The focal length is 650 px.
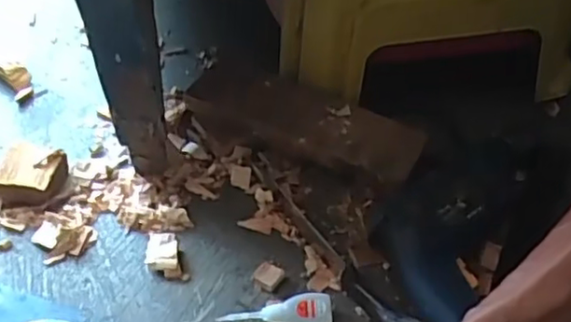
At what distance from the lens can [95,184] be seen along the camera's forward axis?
2.365ft

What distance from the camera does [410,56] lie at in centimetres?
72.4

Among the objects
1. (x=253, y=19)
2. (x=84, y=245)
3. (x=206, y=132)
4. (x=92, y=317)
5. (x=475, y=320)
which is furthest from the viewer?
(x=253, y=19)

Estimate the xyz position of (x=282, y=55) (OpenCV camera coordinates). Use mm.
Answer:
(-4, -132, 813)

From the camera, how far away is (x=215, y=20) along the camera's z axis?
900 millimetres

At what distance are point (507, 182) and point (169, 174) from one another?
373mm

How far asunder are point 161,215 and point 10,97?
285mm

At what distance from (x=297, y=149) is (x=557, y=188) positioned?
0.946 ft

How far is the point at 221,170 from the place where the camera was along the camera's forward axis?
737 mm

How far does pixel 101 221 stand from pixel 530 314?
45.9 centimetres

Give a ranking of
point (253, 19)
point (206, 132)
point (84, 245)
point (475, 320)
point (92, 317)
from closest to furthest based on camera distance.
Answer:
point (475, 320), point (92, 317), point (84, 245), point (206, 132), point (253, 19)

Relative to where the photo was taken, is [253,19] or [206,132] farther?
[253,19]

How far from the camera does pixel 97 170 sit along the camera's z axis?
731mm

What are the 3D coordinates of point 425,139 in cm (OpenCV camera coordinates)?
(15.5, -2.4, 71.8)

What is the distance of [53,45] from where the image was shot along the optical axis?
0.88 metres

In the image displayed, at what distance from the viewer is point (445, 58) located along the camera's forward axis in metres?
0.74

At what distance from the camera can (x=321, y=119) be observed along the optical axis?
720mm

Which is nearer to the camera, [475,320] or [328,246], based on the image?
[475,320]

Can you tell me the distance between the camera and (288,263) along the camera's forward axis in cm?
66.4

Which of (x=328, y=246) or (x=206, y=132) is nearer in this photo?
(x=328, y=246)

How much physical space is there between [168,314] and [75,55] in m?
0.41

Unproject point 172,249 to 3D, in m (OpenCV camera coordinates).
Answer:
(-0.116, 0.091, 0.662)

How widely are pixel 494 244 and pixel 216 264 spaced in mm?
286
